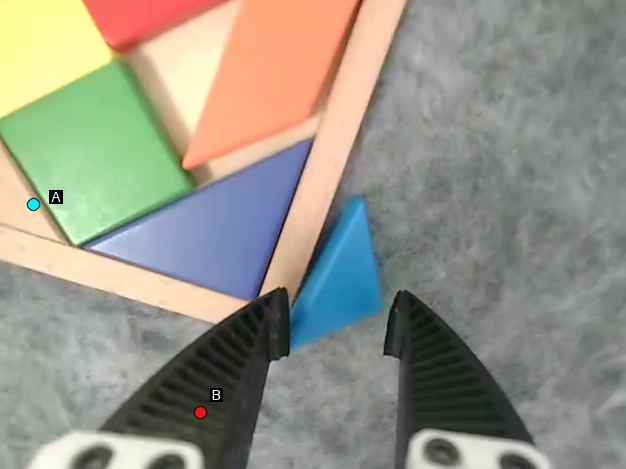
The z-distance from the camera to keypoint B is 8cm.
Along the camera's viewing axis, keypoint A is 12cm out.
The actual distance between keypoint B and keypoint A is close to 7cm.
